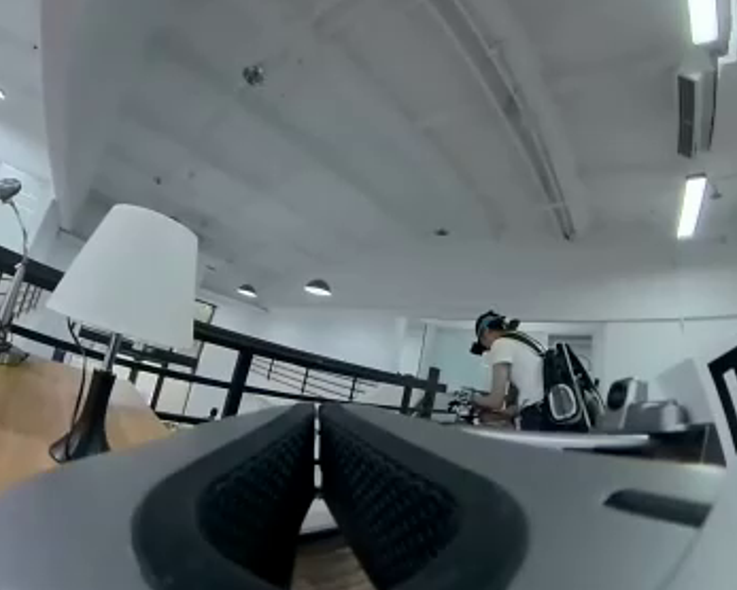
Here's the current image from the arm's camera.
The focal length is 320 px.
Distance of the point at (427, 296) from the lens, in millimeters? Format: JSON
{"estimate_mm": 5781}
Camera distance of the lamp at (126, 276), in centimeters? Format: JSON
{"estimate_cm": 31.6}
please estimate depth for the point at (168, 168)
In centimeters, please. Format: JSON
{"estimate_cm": 452.3}
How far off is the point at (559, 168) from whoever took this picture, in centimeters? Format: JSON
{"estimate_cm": 328.9}
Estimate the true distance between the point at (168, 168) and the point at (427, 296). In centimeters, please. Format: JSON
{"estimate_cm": 508.8}
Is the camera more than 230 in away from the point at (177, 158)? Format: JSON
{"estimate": false}
